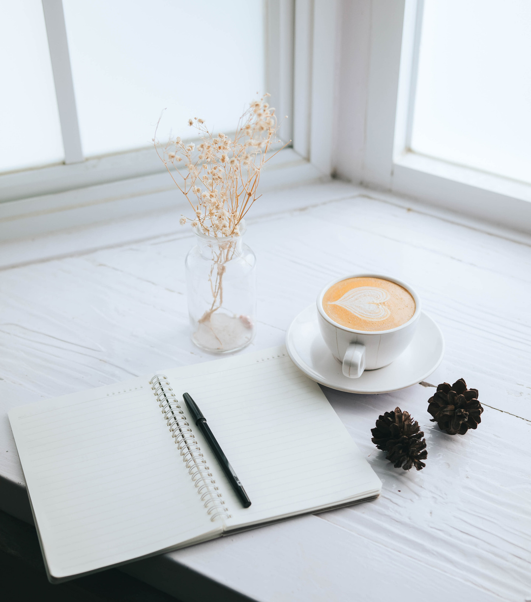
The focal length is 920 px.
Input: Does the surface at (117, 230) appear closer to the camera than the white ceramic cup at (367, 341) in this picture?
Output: no
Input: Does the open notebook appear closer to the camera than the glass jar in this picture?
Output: yes
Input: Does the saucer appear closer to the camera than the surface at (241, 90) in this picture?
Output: yes
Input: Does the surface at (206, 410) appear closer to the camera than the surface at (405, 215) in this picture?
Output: yes
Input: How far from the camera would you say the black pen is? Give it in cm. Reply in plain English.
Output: The black pen appears at a camera distance of 81.6 centimetres.
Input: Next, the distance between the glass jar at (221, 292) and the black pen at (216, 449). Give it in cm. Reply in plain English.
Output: distance from the glass jar at (221, 292) to the black pen at (216, 449) is roughly 18.3 centimetres
